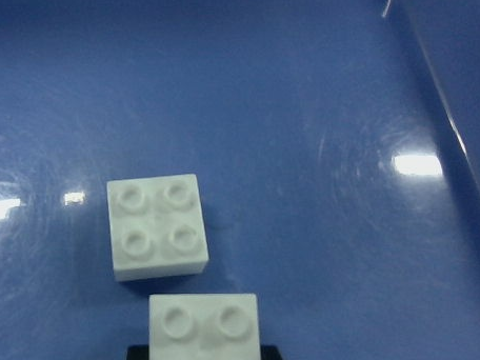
(1) Check whether the loose white block near [156, 225] measures more than 2in from side to side. True or false?
Solution: false
(2) Work out which of the held white block near [203, 353] and the loose white block near [156, 225] is closer to the camera.
Solution: the held white block
